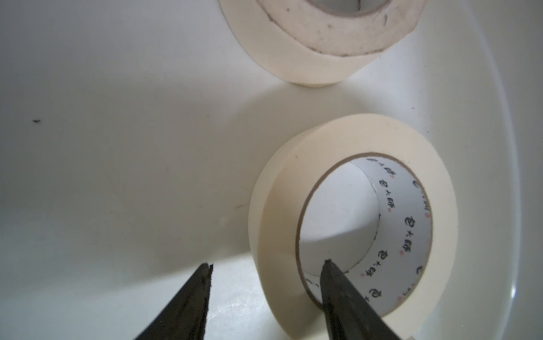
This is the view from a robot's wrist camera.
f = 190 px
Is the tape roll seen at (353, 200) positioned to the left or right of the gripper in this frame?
right
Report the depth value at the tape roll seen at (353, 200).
13.4 centimeters
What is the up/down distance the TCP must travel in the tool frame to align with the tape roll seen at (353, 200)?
up: 0.8 centimeters
